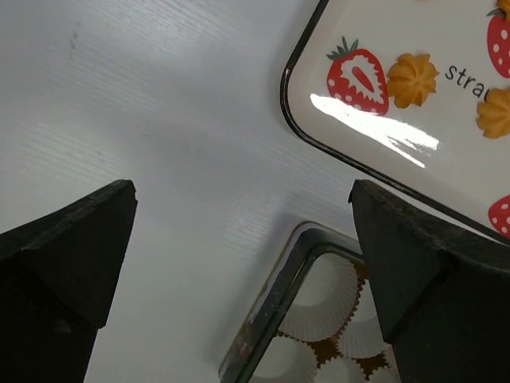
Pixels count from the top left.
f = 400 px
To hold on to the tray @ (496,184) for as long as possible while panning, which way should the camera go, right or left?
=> Right.
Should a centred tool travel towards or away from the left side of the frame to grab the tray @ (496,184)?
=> Away from.
